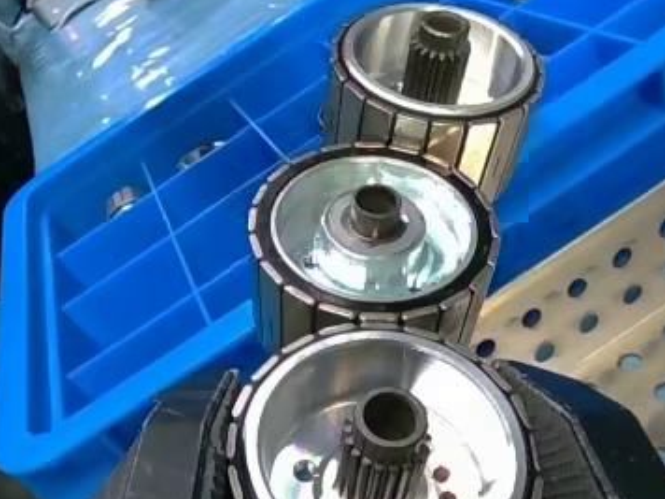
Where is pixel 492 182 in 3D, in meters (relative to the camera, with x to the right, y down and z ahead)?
(0.028, -0.011, 0.133)

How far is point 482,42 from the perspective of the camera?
0.135 m

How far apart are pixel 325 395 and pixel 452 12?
3.06 inches

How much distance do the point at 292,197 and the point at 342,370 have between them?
0.033 meters

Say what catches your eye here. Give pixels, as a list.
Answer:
- blue tray (219, 242)

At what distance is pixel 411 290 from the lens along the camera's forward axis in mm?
101

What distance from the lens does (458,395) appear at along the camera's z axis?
8.8 centimetres

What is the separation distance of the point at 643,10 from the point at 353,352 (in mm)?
231

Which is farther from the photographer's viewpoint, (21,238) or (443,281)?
(21,238)

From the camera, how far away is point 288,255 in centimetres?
10.6

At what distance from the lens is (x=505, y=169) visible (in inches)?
5.25

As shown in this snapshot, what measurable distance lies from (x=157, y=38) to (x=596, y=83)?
1.917 feet

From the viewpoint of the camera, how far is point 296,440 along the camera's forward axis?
8.7 centimetres

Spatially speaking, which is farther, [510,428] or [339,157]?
[339,157]

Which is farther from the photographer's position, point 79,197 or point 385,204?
point 79,197

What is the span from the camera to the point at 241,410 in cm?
8.6

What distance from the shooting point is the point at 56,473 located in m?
0.200

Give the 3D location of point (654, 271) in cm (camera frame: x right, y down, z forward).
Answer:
(8.9, 0.7, 20.9)
